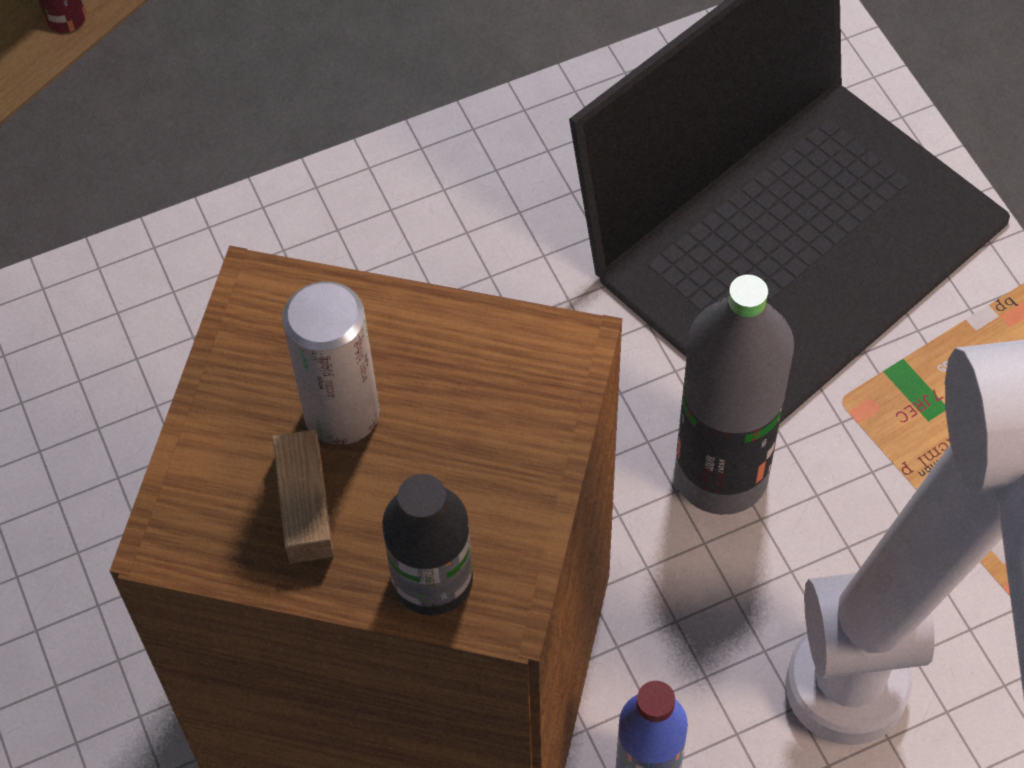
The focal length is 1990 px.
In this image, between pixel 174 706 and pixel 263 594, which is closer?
pixel 263 594

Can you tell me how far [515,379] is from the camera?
4.632ft

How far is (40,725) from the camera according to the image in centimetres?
175.0

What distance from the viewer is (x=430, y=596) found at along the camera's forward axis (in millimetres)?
1295

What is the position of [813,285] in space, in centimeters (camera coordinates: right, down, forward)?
(29.5, -9.7, 195.2)

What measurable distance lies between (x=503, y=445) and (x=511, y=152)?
729 millimetres

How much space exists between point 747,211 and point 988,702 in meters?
0.549

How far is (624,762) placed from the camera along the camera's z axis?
5.380ft

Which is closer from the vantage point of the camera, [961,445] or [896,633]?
[961,445]

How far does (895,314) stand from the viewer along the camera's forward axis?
1933 mm

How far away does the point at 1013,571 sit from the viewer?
1.082 m

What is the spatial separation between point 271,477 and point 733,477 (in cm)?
54.2

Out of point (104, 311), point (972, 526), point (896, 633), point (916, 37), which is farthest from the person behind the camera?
point (916, 37)

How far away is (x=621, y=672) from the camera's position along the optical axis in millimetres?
1764

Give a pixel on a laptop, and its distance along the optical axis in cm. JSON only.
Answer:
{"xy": [768, 188], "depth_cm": 201.3}

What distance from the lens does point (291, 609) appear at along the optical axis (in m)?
1.325

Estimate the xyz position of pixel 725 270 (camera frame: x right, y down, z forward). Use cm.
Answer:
(21.0, -11.2, 196.2)

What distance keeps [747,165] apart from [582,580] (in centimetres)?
65.3
